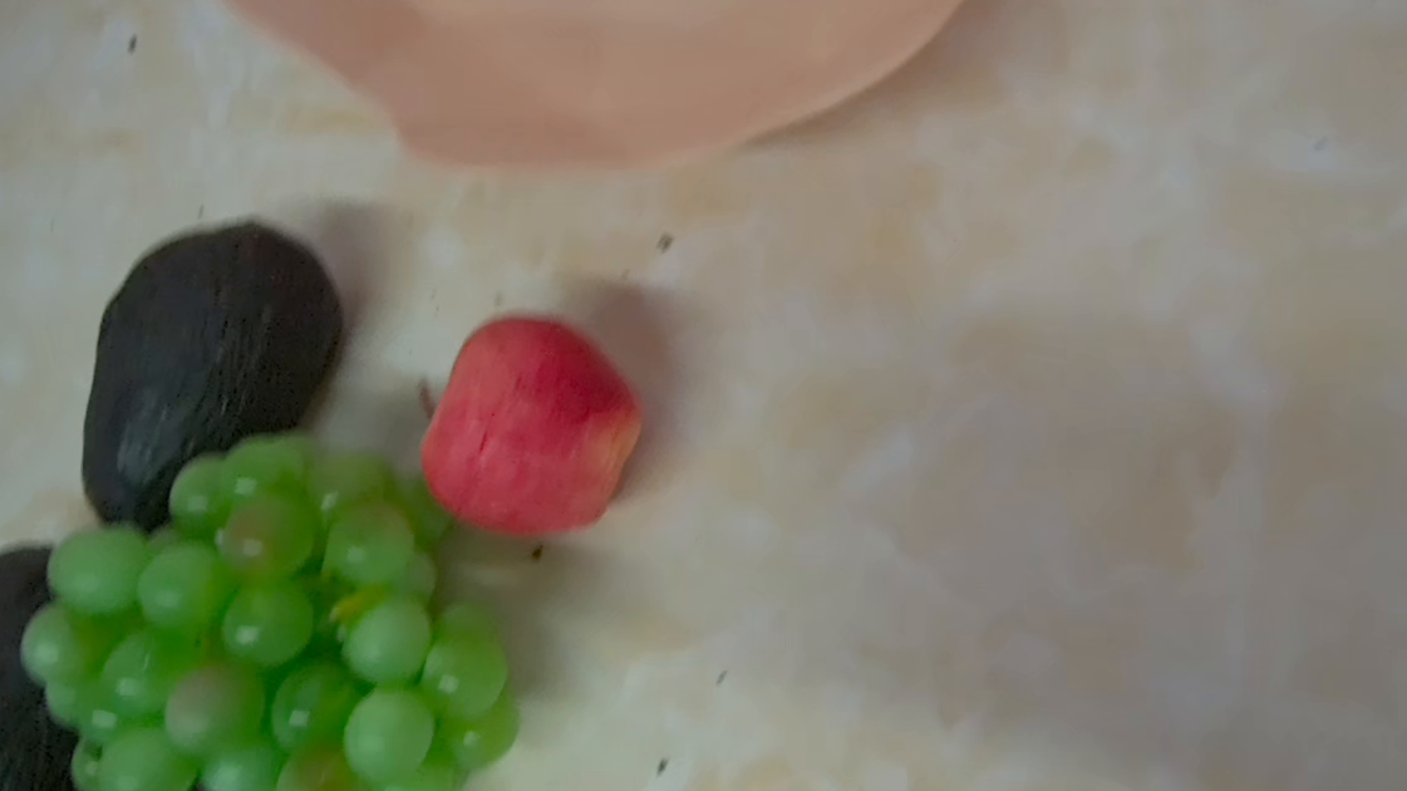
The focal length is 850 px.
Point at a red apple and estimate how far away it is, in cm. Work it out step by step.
Location: (532, 433)
Opposite edges: (443, 394), (623, 468)
Apparent span = sqrt((623 - 443)^2 + (468 - 394)^2) = 195 px
Actual span: about 4.5 cm
Depth = focal length * actual span / apparent span = 850 * 4.5 / 195 = 19.6 cm
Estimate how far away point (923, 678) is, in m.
0.21
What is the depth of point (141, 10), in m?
0.33
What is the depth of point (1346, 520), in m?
0.19
